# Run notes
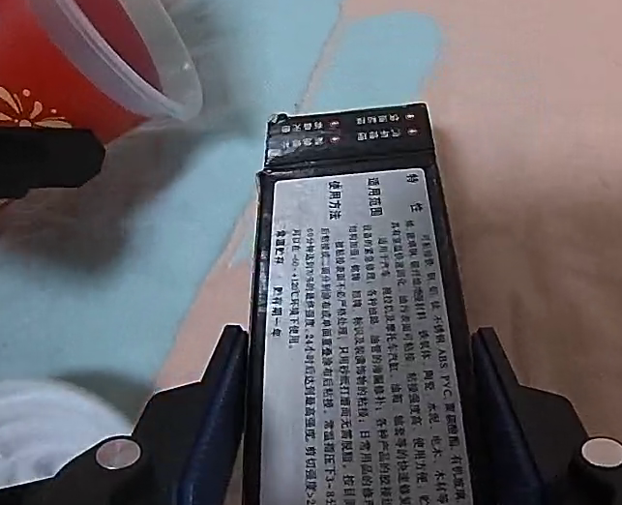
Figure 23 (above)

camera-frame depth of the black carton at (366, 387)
Somewhere near 10.5 centimetres.
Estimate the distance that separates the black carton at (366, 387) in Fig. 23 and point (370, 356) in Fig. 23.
Estimated: 0.6 centimetres.
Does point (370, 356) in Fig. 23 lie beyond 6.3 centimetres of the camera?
Yes.
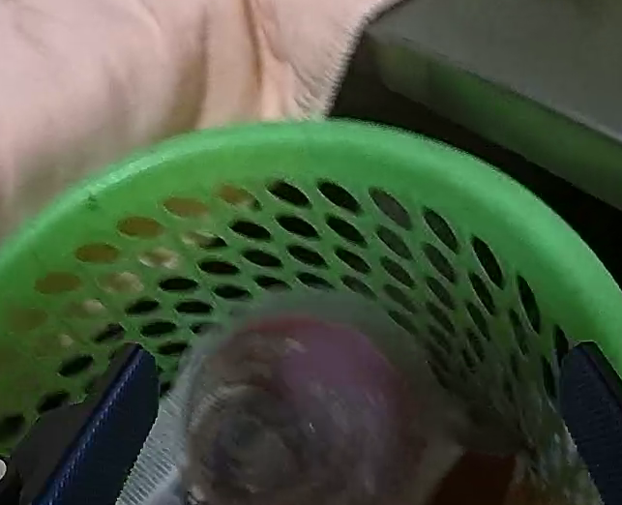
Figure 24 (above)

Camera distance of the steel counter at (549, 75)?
It's 18.5 centimetres away.
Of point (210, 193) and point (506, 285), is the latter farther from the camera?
No.
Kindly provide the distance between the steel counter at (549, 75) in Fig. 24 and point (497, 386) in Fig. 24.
Roughly 13.8 centimetres in a straight line.
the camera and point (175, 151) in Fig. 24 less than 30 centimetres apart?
Yes.
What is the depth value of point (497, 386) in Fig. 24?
Looks like 25.2 centimetres.
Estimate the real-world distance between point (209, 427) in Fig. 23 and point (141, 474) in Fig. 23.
Looks like 1.6 centimetres.
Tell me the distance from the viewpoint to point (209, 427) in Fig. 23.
9.2 centimetres, roughly.
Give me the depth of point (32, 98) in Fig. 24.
The camera is 23.9 centimetres from point (32, 98) in Fig. 24.
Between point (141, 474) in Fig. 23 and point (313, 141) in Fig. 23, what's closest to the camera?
Point (141, 474) in Fig. 23, it seems.
